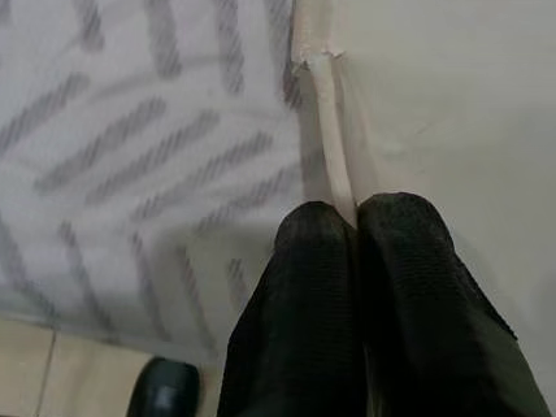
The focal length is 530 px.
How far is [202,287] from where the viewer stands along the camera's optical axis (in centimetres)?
12.8

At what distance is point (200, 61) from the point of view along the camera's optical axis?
12.5 centimetres

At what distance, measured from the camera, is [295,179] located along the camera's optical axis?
0.12m

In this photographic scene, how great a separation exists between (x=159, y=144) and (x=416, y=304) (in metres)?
0.08

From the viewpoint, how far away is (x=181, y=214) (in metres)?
0.12

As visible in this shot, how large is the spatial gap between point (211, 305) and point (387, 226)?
6.3cm

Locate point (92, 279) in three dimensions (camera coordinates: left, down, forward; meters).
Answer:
(0.043, 0.016, 0.127)

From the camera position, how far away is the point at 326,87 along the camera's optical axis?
0.423 feet

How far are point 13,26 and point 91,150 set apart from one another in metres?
0.03

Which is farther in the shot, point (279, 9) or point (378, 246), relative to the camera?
point (279, 9)

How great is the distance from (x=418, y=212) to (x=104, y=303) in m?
0.08

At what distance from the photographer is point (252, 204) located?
0.407ft

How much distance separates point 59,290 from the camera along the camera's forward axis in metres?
0.13

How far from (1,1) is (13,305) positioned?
0.231 ft

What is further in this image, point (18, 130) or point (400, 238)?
point (18, 130)

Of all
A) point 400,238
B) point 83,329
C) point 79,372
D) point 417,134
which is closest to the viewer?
point 400,238

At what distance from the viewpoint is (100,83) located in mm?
121

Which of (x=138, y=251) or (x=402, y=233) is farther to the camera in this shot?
(x=138, y=251)

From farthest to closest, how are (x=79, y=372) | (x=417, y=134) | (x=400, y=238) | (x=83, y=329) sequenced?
(x=79, y=372), (x=83, y=329), (x=417, y=134), (x=400, y=238)

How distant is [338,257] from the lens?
0.232 ft

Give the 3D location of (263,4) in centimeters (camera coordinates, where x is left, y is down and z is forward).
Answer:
(0.3, -4.7, 12.0)

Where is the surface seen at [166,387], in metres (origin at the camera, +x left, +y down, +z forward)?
(0.117, 0.190, 0.579)
